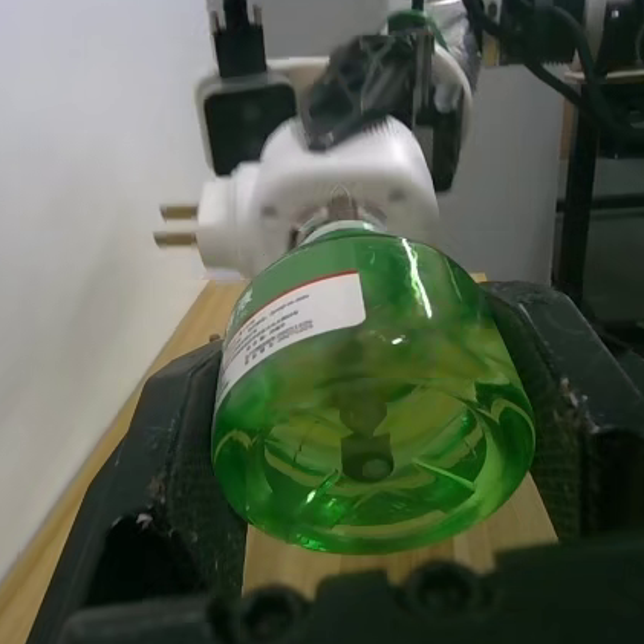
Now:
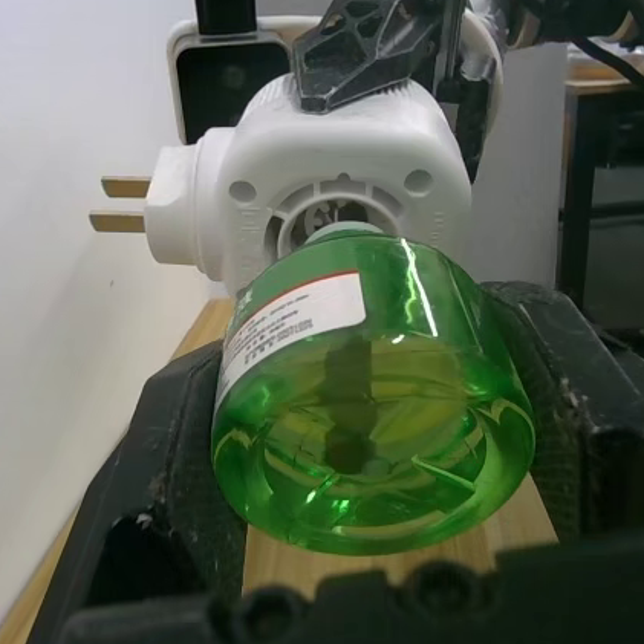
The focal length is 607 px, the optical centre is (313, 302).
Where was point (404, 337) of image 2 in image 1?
moved
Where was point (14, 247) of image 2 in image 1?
[25, 235]
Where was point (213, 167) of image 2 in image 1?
moved
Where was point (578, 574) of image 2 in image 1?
on the gripper
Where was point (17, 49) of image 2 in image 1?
[28, 53]
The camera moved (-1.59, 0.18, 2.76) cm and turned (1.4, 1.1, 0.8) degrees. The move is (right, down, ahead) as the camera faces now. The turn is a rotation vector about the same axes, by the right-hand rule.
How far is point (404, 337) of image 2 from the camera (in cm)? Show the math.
Same point in image 1: it moved, so can't triangulate
Depth by eye ≈ 7.1 cm
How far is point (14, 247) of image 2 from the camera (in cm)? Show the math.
Same point in image 1: (25, 235)
Lens distortion: small
With the camera's turn undone = (25, 235) rotated by (-1.4, -1.1, -0.8) degrees = (10, 254)
Parallax in y = 254 - 247 = 7 px, too small to triangulate
Depth by eye ≈ 33.7 cm
